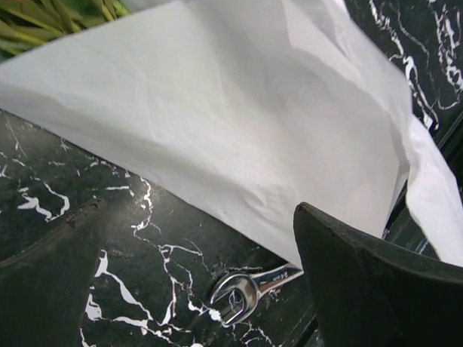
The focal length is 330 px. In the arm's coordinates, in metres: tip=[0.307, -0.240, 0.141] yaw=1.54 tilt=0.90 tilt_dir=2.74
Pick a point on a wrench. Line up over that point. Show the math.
Wrench: pixel (251, 287)
Where the gripper would land: (136, 182)
Offset right in the image ≈ 0.107 m
Offset up in the image ≈ -0.104 m
Image right, in the arm's axes = (cos(yaw), sin(yaw)) = (cos(1.54), sin(1.54)) = (0.031, 1.000)
Image up, in the arm's axes = (-sin(yaw), cos(yaw)) = (-1.000, 0.031)
Move = offset right · image right + offset up · image up = 0.107 · (0.031, 1.000) + (-0.104) · (-1.000, 0.031) = (0.107, 0.104) m
Target = tip + move = (0.307, -0.240) + (0.107, 0.104) = (0.414, -0.136) m
Length of the move = √(0.107² + 0.104²) = 0.149 m
Already lined up (within 0.02 m)? 0.149 ≥ 0.02, so no
